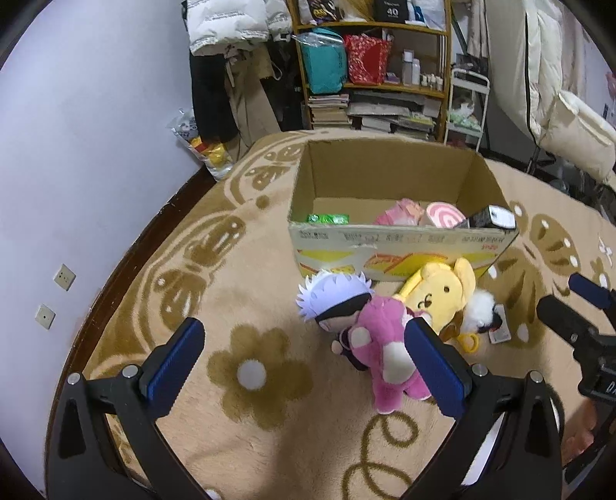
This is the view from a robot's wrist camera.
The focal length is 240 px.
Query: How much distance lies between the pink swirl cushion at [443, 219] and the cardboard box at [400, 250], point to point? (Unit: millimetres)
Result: roughly 88 millimetres
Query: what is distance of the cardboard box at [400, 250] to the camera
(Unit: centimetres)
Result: roughly 22.1 centimetres
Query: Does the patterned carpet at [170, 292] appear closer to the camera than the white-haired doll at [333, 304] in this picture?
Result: no
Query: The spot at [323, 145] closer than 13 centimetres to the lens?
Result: no
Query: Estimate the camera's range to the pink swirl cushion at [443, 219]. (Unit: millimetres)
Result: roughly 252 millimetres
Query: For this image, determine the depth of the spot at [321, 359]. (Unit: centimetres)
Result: roughly 23.6 centimetres
